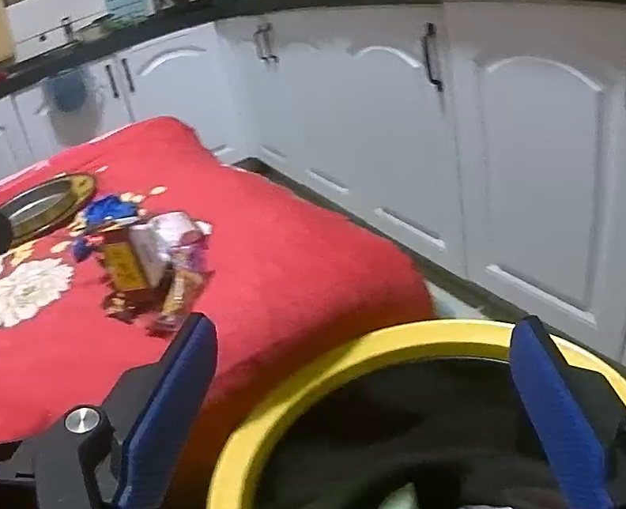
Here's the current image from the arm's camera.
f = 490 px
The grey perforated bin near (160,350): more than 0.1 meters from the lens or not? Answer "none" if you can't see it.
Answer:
none
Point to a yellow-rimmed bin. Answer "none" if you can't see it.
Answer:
(242,472)
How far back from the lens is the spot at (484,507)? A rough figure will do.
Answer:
0.4 meters
